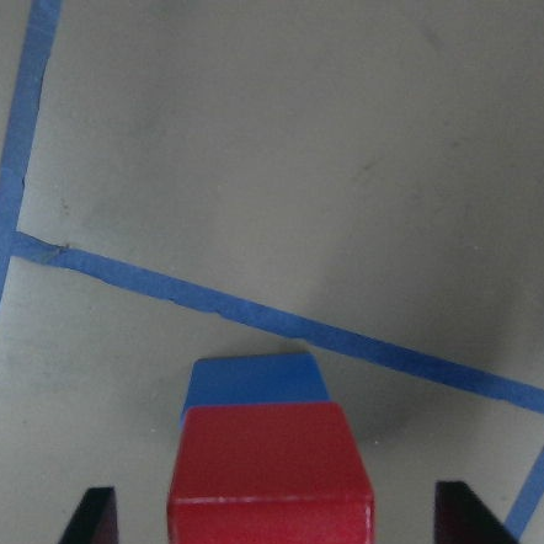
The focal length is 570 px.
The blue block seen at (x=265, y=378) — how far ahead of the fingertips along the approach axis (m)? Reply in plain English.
In the gripper's forward direction, the gap from the tips to the blue block seen at (x=265, y=378) measures 0.049 m.
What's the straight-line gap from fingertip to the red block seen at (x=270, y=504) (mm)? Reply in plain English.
Measured at the fingertips, my distance to the red block seen at (x=270, y=504) is 29 mm.
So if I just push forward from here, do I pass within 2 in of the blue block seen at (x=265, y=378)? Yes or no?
Yes.
